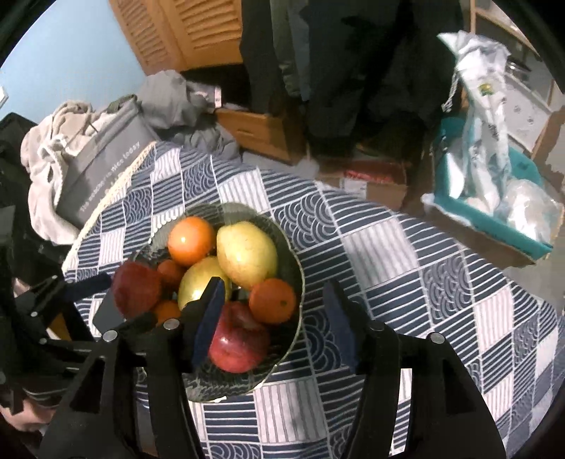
Relative to the camera, the spot at 429,148 sits at a depth of 36.5cm.
The distance between the lens and the spot at 101,166 is 38.8cm.
Of the spot at 324,278 and the spot at 289,50, the lower depth value goes to the spot at 324,278.
Straight-line distance, the spot at 250,194 to the spot at 429,148: 40.1cm.
In the comparison between the spot at 407,201 and the spot at 447,220, the closer to the camera is the spot at 447,220.
The spot at 101,166 lies at a distance from the spot at 407,201 of about 78.2cm.
In this image, the depth of the spot at 250,194 is roughly 31.5cm.
